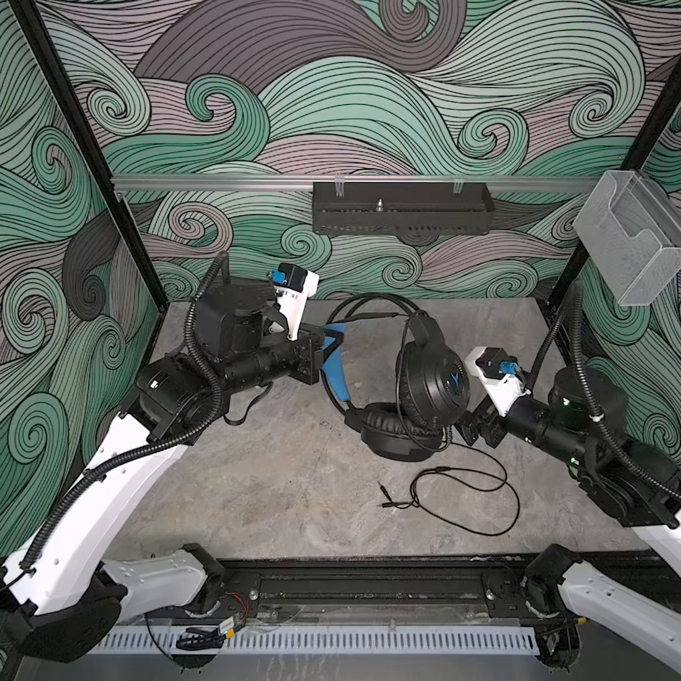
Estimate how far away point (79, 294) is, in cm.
90.0
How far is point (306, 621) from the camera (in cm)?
73.2
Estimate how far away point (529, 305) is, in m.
1.262
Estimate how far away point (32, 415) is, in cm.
76.2
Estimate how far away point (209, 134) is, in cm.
91.4
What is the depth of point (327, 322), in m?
0.580
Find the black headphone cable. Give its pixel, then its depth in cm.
(413, 504), 85.4 cm
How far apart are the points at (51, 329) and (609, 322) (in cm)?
127.9
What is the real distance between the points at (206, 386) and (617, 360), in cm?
102.1
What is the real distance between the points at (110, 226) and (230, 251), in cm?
29.6
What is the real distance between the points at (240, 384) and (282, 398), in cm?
56.8
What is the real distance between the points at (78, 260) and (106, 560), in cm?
65.8
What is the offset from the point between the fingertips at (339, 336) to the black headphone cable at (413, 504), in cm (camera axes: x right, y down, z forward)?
15.3, 34.9, 24.8
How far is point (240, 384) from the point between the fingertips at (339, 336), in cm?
18.4
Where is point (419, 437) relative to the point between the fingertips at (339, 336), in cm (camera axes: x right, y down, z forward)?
9.0, 11.4, -14.3
